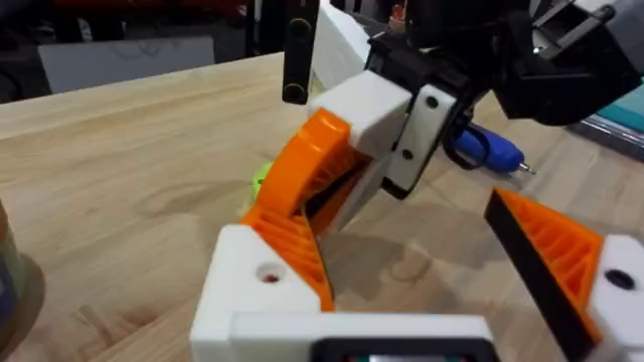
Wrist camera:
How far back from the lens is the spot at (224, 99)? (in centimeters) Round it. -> Roughly 58cm.
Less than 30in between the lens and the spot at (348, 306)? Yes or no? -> Yes.
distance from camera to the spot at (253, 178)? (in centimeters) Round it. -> Roughly 44cm.
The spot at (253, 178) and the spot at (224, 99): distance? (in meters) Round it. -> Roughly 0.20m.
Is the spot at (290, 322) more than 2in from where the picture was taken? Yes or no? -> Yes.
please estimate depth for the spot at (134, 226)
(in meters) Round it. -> Roughly 0.36m.
